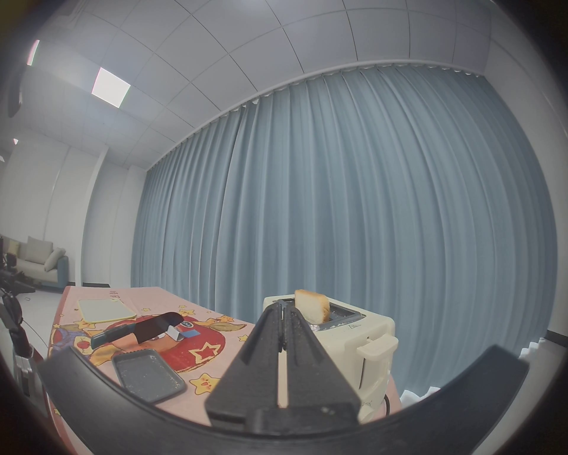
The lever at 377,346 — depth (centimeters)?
12
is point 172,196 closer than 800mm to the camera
no
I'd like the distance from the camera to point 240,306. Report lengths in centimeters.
103
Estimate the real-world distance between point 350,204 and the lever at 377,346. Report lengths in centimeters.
78
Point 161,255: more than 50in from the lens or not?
yes
